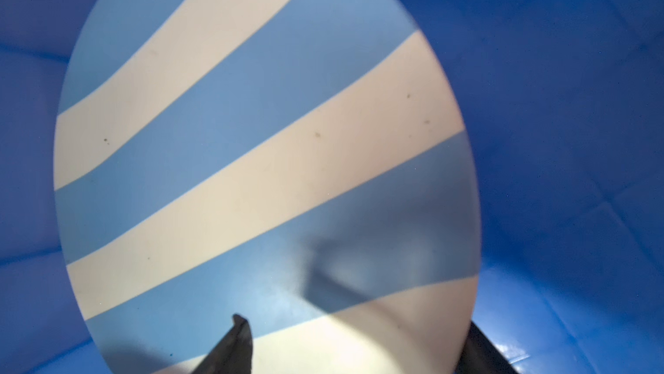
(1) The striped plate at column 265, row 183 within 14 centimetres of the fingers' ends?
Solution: yes
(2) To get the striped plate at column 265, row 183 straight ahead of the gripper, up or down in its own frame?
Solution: up
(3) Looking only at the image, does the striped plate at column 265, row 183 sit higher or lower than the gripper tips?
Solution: higher
